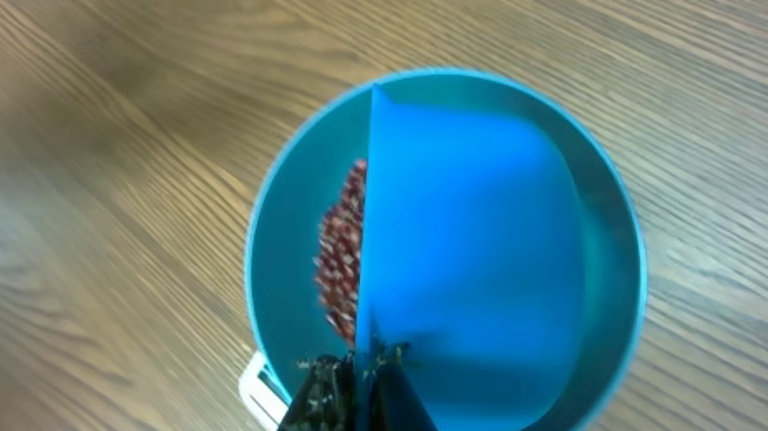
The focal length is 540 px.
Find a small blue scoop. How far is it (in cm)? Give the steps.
Location: (471, 284)
Endpoints: (361, 259), (583, 271)
Size in the image = sqrt((583 - 361)**2 + (271 - 259)**2) = 222 px
Real size ~ 4.5 cm
Distance from the camera = focal length * real size / size in the image = 540 * 4.5 / 222 = 10.9 cm
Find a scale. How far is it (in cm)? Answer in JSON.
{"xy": [266, 405], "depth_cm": 33.0}
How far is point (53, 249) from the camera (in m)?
0.428
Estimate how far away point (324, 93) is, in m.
0.365
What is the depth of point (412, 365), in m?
0.100
